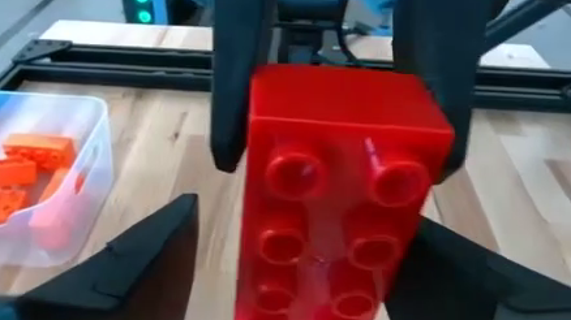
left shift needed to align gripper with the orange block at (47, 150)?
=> Yes
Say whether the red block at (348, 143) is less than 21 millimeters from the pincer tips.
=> No
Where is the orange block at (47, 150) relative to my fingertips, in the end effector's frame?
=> Left 203 millimeters, down 87 millimeters, forward 275 millimeters
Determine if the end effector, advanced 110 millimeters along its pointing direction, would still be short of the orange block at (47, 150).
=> Yes
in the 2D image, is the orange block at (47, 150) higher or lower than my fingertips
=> Higher
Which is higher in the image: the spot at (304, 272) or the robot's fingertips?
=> The robot's fingertips
